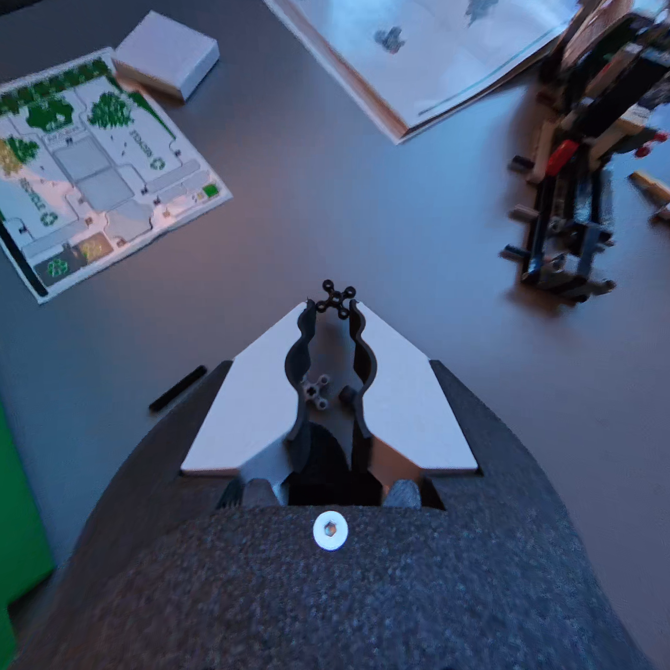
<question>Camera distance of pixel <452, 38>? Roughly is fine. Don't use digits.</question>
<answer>Twenty-two centimetres</answer>
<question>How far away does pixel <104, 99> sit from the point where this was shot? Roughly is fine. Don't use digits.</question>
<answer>Eighteen centimetres</answer>
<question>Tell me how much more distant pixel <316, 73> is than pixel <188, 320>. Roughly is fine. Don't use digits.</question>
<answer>Five centimetres</answer>
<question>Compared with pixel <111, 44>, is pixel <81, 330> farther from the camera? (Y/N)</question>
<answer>N</answer>
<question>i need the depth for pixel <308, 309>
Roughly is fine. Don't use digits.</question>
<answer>Twelve centimetres</answer>
